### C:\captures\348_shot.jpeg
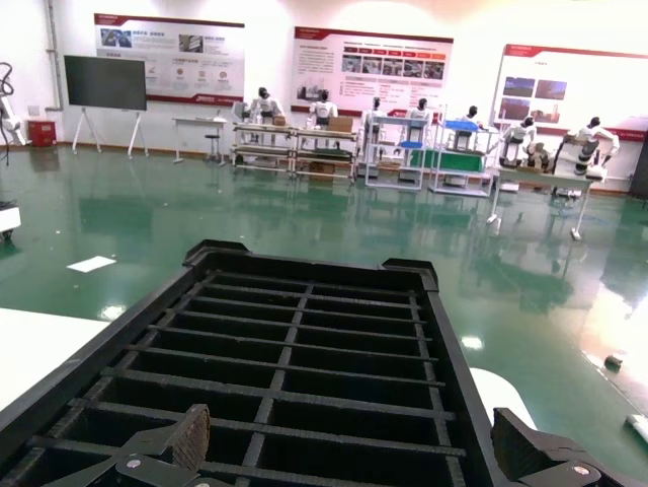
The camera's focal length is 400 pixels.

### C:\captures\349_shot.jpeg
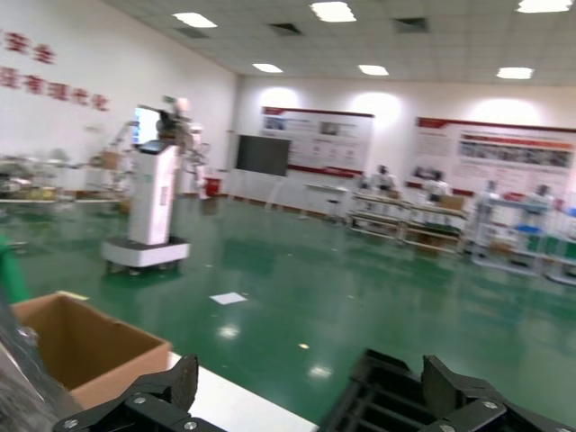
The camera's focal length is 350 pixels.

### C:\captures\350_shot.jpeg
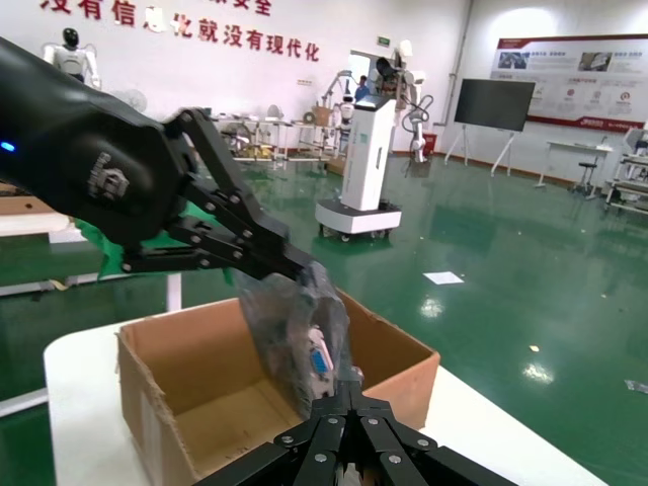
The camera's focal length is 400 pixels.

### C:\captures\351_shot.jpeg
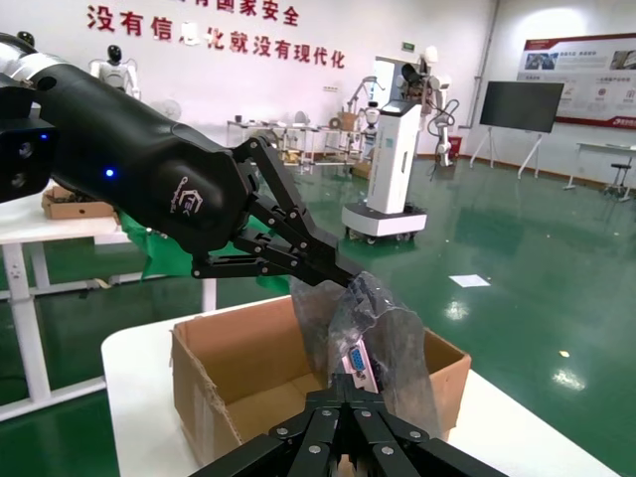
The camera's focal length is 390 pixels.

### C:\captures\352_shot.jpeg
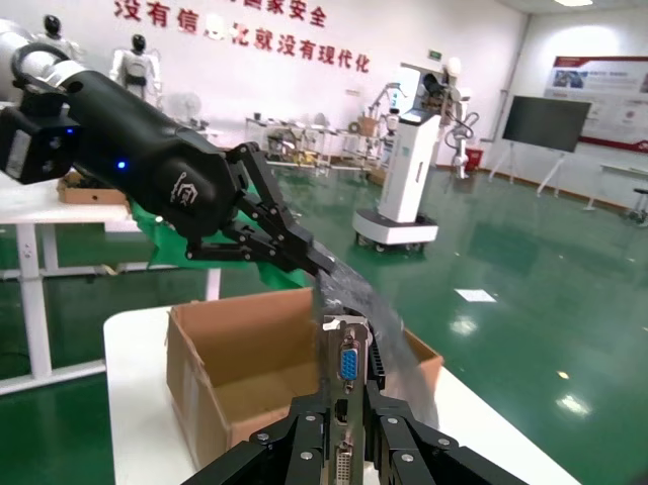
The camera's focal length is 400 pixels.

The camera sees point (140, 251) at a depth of 2.7 m.
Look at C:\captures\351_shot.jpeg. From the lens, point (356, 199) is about 4.7 m away.
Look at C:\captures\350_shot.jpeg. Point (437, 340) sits 2.1 m from the camera.
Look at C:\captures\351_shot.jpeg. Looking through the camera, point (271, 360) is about 0.6 m away.
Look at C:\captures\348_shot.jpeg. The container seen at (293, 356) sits 0.4 m from the camera.
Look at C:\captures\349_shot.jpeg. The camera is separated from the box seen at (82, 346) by 0.5 m.
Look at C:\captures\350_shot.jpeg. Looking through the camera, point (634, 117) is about 5.4 m away.
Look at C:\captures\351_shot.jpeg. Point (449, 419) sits 0.5 m from the camera.
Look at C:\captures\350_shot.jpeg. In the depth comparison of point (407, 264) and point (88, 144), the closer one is point (88, 144).
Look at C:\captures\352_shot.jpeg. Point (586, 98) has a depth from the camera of 6.0 m.
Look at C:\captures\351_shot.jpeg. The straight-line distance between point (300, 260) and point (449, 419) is 0.4 m.
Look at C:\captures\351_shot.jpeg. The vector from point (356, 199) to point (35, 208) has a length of 3.7 m.
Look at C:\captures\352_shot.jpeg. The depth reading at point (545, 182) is 6.4 m.
